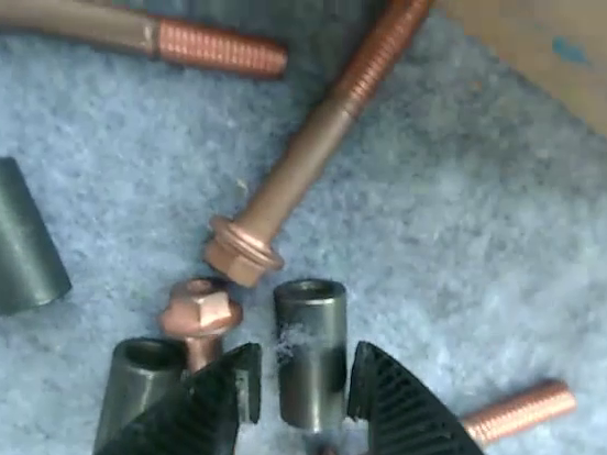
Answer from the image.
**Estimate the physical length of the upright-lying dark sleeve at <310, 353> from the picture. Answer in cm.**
3.8 cm.

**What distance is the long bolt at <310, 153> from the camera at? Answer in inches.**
Maybe 4.4 in.

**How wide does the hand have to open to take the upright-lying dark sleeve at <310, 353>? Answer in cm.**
1.6 cm

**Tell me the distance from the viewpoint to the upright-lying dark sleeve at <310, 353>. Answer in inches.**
Looks like 4.6 in.

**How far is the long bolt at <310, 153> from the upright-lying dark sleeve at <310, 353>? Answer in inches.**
It's about 1.8 in.

